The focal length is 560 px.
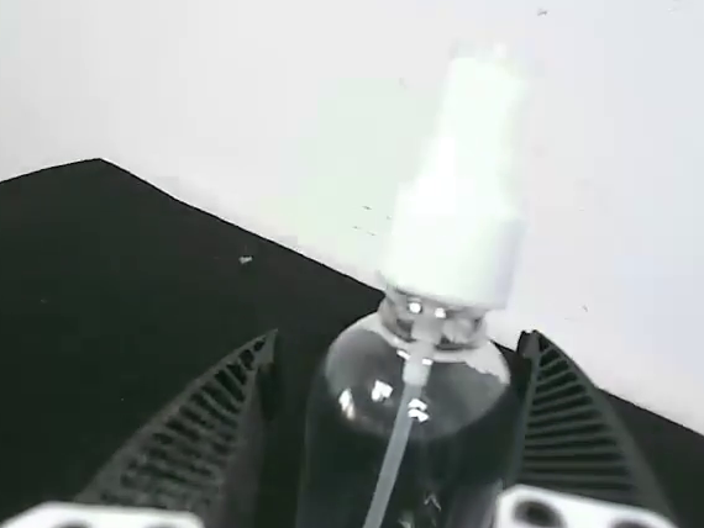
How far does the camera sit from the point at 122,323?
246mm

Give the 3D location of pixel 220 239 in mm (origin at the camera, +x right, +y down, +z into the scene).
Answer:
(-76, -14, 324)

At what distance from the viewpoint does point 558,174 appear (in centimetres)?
26.5

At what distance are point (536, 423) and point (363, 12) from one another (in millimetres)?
240

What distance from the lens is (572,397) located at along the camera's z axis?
4.06 inches

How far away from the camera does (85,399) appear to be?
8.13 inches

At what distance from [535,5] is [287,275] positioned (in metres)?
0.176

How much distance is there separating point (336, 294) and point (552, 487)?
0.213m

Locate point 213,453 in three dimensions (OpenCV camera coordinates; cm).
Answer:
(-2.3, 3.1, 9.2)

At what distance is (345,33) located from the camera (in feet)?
0.950

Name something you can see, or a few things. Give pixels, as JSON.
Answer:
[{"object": "upright clear bottle", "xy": [406, 453]}]

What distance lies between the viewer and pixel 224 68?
13.21 inches

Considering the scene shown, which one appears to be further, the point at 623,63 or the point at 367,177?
the point at 367,177

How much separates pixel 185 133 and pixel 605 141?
25.7 cm

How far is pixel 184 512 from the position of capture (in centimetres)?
8.0

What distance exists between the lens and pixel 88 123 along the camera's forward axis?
1.369 ft

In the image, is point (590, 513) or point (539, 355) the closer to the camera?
point (590, 513)

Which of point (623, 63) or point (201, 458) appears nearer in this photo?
point (201, 458)
